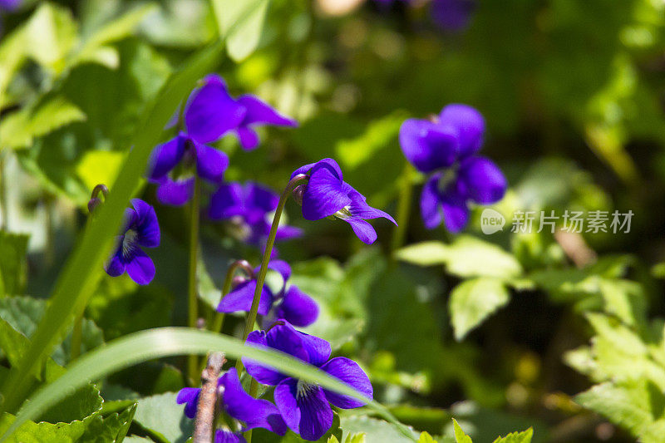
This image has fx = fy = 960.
the purple violet flower at (203,132) real-world length	1 in.
